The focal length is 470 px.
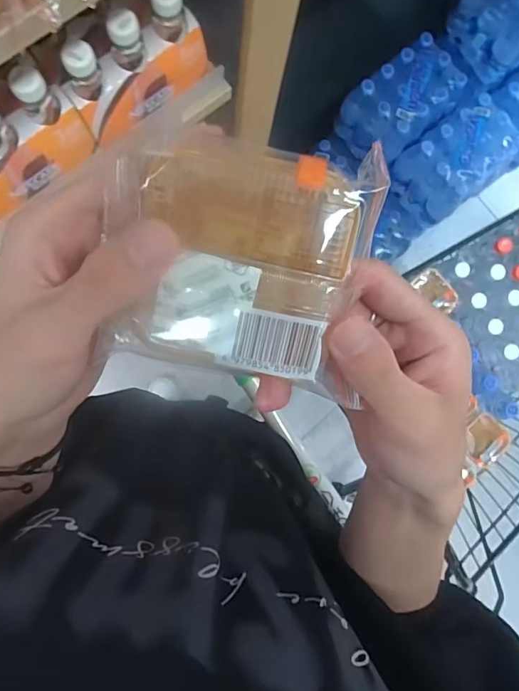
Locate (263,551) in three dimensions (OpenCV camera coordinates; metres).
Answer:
(0.003, 0.141, 0.321)

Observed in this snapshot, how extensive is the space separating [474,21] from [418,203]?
40.1cm

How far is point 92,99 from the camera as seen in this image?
20.79 inches

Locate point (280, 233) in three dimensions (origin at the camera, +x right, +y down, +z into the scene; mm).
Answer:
(8, -40, 165)

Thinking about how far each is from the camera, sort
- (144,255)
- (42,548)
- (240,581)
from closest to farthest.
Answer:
1. (144,255)
2. (42,548)
3. (240,581)

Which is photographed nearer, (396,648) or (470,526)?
(396,648)

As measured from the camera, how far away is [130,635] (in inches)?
8.20

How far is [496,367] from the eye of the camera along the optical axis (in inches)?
39.77

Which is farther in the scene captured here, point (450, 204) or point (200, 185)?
point (450, 204)

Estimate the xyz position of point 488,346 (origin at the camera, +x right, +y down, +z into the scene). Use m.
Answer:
(0.491, 0.001, 1.002)

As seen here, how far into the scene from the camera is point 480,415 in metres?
0.92

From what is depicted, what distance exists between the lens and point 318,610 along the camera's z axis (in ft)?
0.91

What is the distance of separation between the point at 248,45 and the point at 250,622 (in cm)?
62.1

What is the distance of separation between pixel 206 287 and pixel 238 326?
0.02m

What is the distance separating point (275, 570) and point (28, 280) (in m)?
0.23

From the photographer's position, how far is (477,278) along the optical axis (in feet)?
3.33

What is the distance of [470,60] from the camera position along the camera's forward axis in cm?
109.9

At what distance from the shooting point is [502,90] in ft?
3.68

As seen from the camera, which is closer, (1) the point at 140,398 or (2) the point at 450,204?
(1) the point at 140,398

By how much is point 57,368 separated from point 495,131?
1227 mm

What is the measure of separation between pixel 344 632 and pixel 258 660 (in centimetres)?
7.7

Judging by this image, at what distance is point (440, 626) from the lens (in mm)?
324

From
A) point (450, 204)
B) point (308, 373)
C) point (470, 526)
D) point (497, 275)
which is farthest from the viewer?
point (450, 204)
